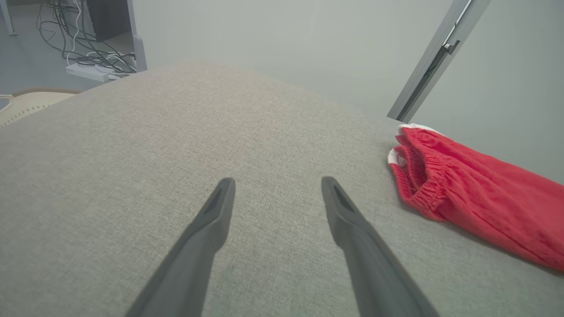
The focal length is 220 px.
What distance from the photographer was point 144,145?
0.683 feet

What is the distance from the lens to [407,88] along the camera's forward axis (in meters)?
0.61

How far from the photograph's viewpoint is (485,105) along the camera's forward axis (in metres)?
0.57

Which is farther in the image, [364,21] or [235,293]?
[364,21]

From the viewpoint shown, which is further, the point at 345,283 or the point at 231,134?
the point at 231,134

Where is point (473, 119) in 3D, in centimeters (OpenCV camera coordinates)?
(55.0, -14.2, 59.9)

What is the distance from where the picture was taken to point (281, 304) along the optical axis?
136mm

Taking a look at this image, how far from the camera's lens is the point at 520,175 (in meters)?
0.23

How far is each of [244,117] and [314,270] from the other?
195mm

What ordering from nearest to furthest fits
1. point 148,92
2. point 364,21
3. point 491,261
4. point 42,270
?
1. point 42,270
2. point 491,261
3. point 148,92
4. point 364,21

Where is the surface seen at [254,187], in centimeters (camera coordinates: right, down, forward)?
(-2.4, 1.7, 19.3)

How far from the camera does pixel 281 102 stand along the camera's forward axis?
0.33 meters

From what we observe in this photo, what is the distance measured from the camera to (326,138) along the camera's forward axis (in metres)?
0.27

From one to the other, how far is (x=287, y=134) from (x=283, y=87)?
0.540 ft

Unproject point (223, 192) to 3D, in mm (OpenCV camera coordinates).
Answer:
(-25, 10, 92)

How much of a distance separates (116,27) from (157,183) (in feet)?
5.98

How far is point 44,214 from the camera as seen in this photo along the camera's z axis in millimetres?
149

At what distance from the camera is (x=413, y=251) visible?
6.99 inches

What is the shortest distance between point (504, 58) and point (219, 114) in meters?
0.70

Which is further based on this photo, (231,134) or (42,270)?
(231,134)

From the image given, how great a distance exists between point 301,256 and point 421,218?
129 millimetres

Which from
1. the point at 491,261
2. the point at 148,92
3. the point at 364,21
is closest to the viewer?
the point at 491,261
